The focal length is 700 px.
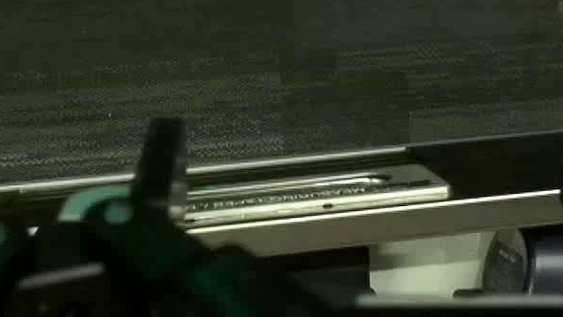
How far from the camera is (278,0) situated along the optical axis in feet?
4.052

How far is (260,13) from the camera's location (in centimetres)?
123.7

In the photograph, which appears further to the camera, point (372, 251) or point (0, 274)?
point (372, 251)

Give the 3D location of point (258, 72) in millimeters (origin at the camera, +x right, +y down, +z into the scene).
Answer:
(-43, -157, 1262)

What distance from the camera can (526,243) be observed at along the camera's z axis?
0.406 metres

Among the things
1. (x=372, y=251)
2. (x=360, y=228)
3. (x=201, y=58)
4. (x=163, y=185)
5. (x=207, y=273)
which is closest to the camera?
(x=207, y=273)

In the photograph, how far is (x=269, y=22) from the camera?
1243 millimetres

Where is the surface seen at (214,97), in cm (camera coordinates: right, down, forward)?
(-12.3, -11.1, 126.4)

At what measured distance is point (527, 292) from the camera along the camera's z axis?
15.92 inches

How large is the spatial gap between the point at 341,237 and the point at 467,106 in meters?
0.992

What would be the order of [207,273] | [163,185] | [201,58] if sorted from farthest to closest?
[201,58], [163,185], [207,273]

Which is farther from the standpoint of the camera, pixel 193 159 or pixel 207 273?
pixel 193 159

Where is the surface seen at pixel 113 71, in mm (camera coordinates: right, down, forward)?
(-301, -156, 1231)

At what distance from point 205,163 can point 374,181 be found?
89.1 cm

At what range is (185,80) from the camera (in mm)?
1250

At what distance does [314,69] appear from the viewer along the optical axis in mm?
1272

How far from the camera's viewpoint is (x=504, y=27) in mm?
1294

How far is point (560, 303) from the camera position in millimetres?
101

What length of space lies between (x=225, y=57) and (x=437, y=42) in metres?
0.389

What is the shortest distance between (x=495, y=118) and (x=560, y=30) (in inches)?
7.89

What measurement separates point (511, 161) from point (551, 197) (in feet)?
0.242

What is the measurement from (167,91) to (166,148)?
1.135m

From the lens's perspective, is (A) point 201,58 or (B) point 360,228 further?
(A) point 201,58
